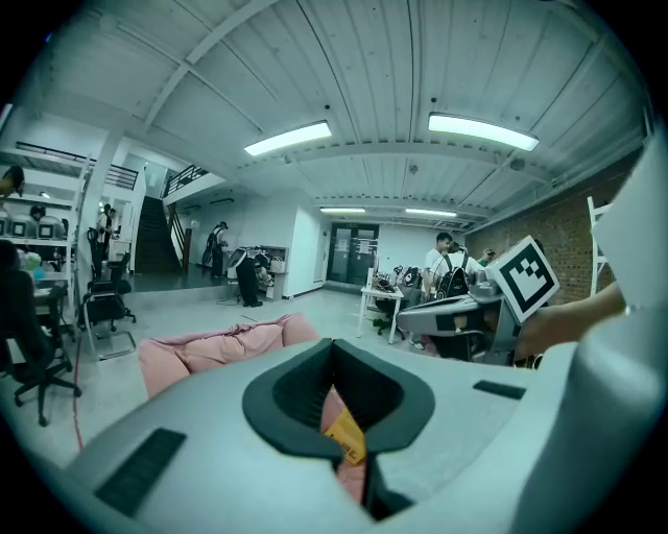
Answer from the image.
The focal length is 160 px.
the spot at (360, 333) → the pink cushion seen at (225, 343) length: 88.2 in
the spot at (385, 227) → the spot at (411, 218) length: 34.3 in
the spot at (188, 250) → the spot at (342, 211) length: 173.1 in
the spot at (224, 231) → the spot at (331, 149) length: 144.5 in
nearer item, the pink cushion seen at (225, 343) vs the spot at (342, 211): the pink cushion seen at (225, 343)
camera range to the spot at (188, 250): 138.0 in
